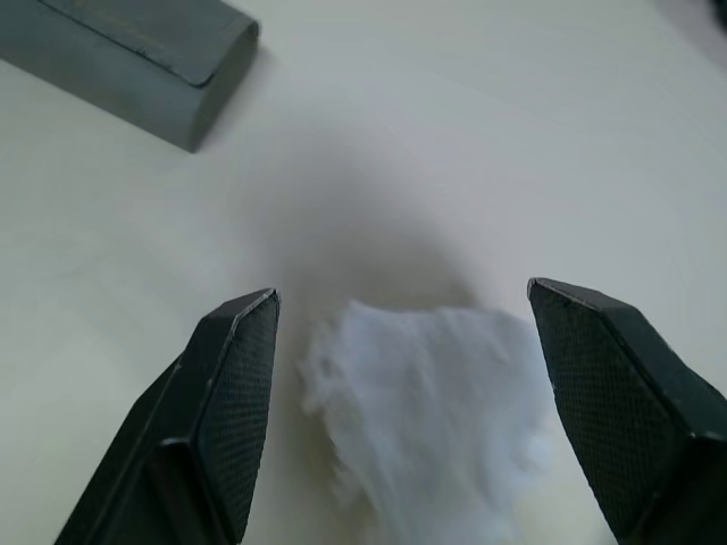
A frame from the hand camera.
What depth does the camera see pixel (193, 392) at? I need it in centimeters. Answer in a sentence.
In camera coordinates, pixel (193, 392) has a depth of 6.2 centimeters.
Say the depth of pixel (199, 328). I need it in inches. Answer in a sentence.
The estimated depth of pixel (199, 328) from the camera is 2.9 inches.
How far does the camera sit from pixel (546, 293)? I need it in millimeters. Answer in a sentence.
Looking through the camera, pixel (546, 293) is about 94 millimeters away.
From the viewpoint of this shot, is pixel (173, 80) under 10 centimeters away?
nope
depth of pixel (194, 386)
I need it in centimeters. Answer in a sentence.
Pixel (194, 386) lies at roughly 6.2 centimeters from the camera.
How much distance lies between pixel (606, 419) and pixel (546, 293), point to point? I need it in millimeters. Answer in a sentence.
The 3D distance between pixel (606, 419) and pixel (546, 293) comes to 30 millimeters.
